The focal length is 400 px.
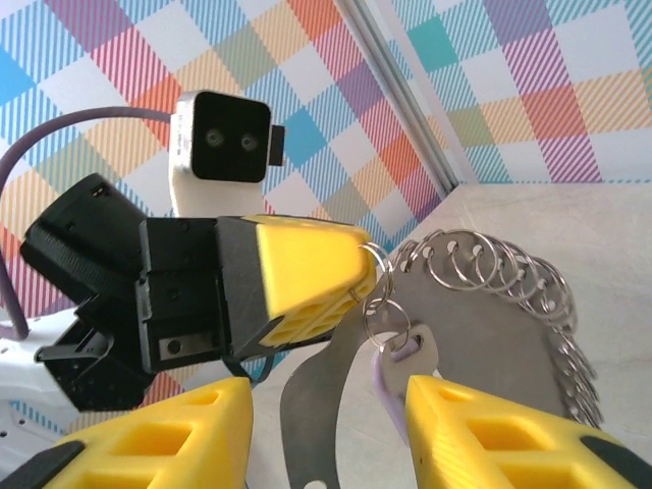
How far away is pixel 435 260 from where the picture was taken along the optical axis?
0.144 meters

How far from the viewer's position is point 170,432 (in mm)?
72

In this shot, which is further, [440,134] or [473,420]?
[440,134]

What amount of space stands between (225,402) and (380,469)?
0.463 meters

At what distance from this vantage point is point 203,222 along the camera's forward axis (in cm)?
18.3

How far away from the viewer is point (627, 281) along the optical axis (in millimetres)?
474

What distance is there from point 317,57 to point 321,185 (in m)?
0.251

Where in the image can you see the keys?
(391, 379)

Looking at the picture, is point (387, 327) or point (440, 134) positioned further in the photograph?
point (440, 134)

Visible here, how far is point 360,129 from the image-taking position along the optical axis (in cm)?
84.7

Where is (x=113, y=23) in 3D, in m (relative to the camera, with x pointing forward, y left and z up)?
(0.628, 0.329, 0.352)

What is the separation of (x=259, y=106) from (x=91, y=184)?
0.362 feet

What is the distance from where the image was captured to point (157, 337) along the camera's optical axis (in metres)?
0.171

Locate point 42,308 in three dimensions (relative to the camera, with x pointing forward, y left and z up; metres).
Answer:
(0.609, 0.428, -0.096)

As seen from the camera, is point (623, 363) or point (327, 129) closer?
point (623, 363)

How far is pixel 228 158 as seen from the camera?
0.195 meters

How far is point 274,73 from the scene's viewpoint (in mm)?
751

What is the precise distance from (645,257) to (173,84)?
2.414 ft
